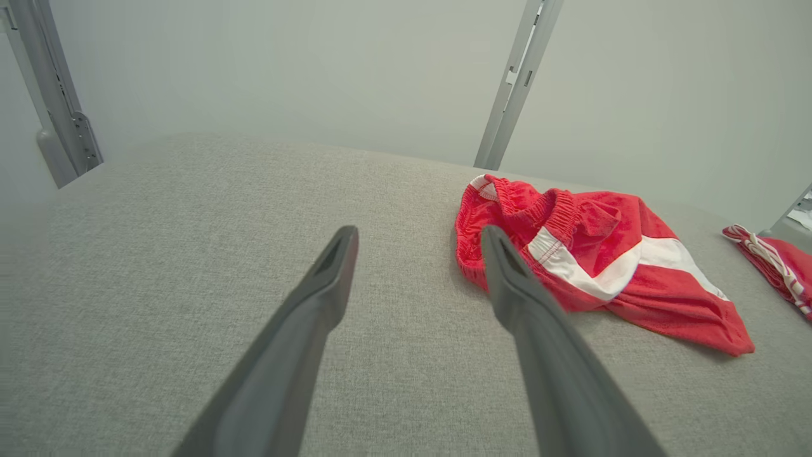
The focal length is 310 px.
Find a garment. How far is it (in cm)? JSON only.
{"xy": [590, 260], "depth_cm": 25.3}
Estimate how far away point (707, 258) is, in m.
0.400
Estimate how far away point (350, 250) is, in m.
0.096
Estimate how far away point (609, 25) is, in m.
0.660
